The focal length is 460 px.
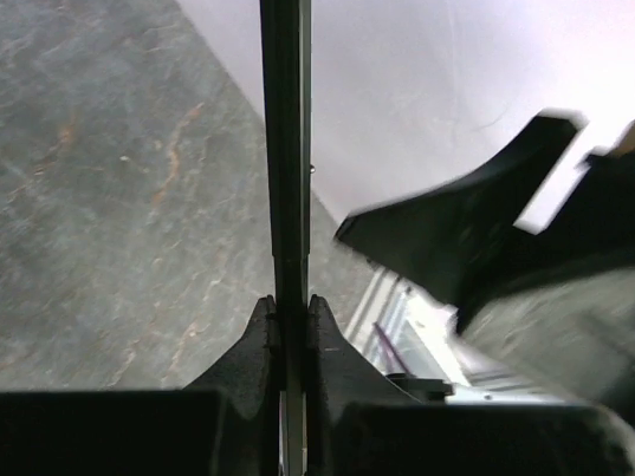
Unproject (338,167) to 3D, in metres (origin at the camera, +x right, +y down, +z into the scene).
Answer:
(0.031, -0.103, 0.680)

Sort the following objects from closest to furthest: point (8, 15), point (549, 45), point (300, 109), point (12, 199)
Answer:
point (300, 109)
point (12, 199)
point (8, 15)
point (549, 45)

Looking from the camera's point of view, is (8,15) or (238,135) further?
(238,135)

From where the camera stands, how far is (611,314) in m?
0.153

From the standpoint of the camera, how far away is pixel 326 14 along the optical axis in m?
0.580

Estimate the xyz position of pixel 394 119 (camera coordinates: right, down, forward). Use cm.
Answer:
(10.1, -15.5, 61.7)

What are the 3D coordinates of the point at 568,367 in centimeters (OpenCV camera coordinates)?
(8.3, 4.3, 15.4)

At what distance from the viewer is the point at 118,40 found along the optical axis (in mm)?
503

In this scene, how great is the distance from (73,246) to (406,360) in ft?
1.602

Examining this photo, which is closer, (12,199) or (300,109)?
(300,109)

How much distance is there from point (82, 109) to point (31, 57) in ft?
0.197

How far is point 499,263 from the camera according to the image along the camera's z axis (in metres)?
0.201

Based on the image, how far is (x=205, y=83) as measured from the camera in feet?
1.910

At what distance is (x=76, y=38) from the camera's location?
0.462 m

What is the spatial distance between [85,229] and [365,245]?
0.306 m

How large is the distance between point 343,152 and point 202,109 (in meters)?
0.207

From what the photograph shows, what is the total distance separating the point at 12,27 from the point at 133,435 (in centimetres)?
51.0

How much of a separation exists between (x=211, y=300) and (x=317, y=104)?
0.320 m

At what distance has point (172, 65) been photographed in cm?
55.0

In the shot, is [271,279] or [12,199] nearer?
[12,199]

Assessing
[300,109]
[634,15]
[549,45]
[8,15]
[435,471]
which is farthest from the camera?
[549,45]

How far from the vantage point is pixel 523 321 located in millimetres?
152

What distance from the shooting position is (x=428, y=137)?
0.613 meters
